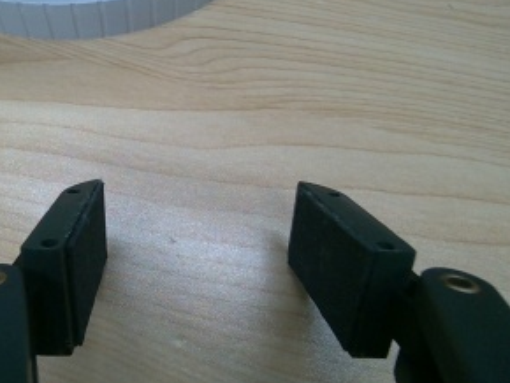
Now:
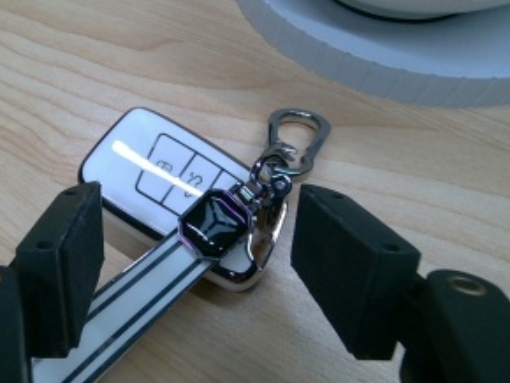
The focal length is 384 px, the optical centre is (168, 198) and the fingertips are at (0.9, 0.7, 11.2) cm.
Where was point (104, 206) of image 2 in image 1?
out of view
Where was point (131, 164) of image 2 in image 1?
out of view
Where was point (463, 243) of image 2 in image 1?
[63, 153]
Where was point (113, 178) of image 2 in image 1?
out of view
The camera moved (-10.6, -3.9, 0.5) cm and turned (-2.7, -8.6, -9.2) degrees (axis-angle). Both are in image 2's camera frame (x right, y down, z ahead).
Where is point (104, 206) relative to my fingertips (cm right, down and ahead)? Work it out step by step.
Same point in image 1: out of view, so can't triangulate
Estimated depth ≈ 12.0 cm
Right of the camera = (x - centre x) * depth / focal length = (104 - 168) * 12.0 / 384 = -2.0 cm
Down from the camera = (y - centre y) * depth / focal length = (206 - 198) * 12.0 / 384 = 0.2 cm
From the fingertips = (right, down, depth) - fingertips = (-2.0, 0.2, 12.0) - (0.9, 0.7, 11.2) = (-2.9, -0.5, 0.8) cm
Between the fingers? maybe
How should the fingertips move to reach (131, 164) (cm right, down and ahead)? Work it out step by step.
Same point in image 1: out of view, so can't triangulate
Estimated depth ≈ 12.2 cm
Right of the camera = (x - centre x) * depth / focal length = (131 - 168) * 12.2 / 384 = -1.2 cm
Down from the camera = (y - centre y) * depth / focal length = (164 - 198) * 12.2 / 384 = -1.1 cm
From the fingertips = (right, down, depth) - fingertips = (-1.2, -1.1, 12.2) - (0.9, 0.7, 11.2) = (-2.1, -1.8, 1.0) cm
Between the fingers? maybe
